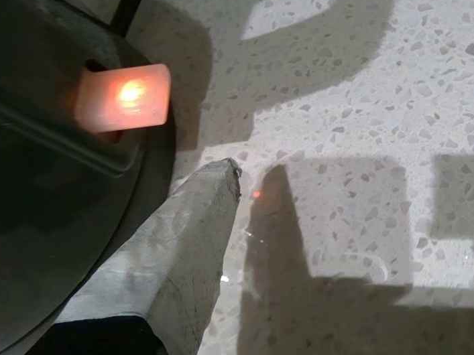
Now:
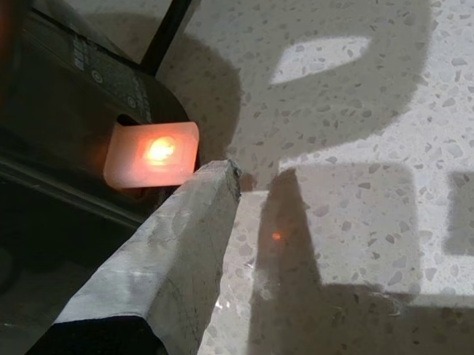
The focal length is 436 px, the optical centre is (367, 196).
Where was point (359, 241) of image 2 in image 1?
[335, 183]
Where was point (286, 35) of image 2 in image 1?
out of view
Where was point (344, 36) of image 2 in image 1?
out of view
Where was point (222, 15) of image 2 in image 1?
out of view
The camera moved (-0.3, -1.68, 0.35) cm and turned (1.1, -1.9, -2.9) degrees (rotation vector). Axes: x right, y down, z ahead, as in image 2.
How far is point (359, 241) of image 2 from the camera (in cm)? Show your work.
Match in image 1: (335, 183)
Lens distortion: small
Without the rotation = (335, 183) rotated by (-1.1, 1.9, 2.9) degrees = (350, 190)
Parallax in y = 190 - 241 = -51 px
Pixels from centre = 190 - 196 = -6 px
Depth = (focal length * move down - pixels from centre * move ahead) / parallax = (436 * (-1.68) - (-6) * 0.35) / (-51) = (-732.48 - (-2.1)) / (-51) = -730.38 / (-51) = 14.3 cm
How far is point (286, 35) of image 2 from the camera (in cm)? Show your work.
Match in image 1: out of view, so can't triangulate
Depth ≈ 17.6 cm
